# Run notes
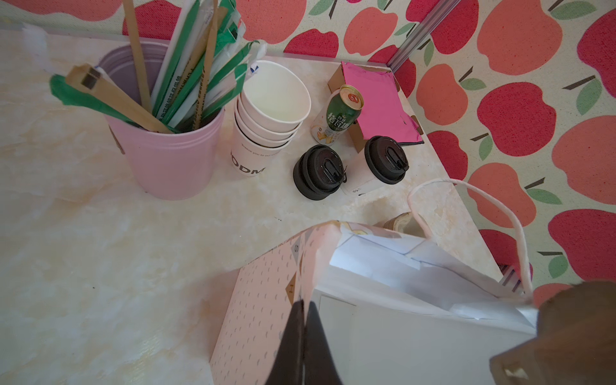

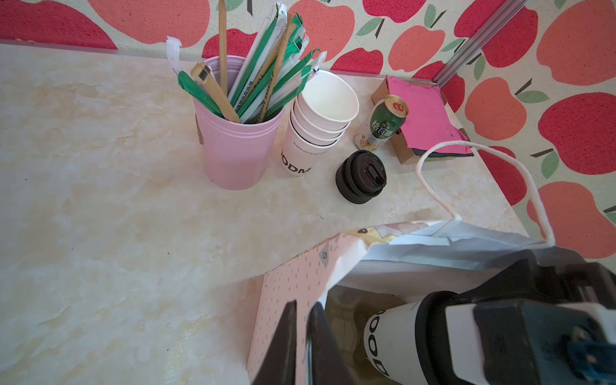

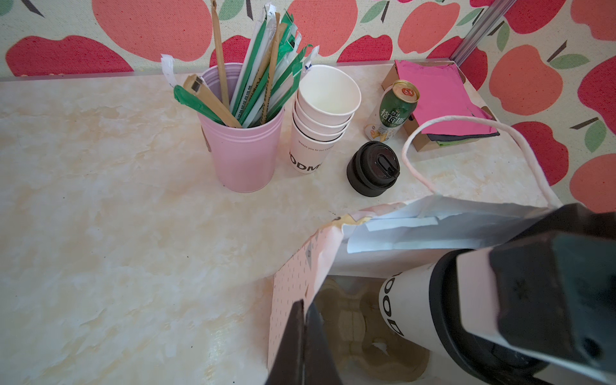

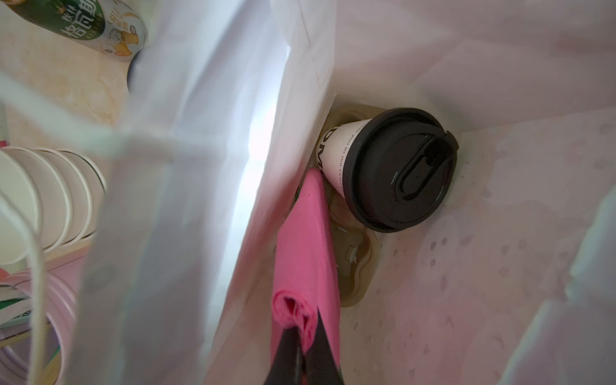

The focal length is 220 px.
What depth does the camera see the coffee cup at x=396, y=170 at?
5.8 inches.
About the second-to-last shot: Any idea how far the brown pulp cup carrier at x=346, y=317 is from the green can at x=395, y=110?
13.3 inches.
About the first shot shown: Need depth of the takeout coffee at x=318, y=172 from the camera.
15.0 inches.
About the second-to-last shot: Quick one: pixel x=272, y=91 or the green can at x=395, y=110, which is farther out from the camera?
The green can at x=395, y=110.
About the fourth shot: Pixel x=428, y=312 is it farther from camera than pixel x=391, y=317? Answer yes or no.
No.
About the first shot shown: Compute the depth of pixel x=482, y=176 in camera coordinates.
26.1 inches.
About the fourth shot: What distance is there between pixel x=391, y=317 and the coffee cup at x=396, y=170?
4.5 inches.
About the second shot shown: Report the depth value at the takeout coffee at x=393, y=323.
8.6 inches.
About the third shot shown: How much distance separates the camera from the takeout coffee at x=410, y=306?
7.7 inches.
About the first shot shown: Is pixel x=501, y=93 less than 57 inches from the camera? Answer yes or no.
Yes.
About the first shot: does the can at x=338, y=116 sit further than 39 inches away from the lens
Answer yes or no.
No.
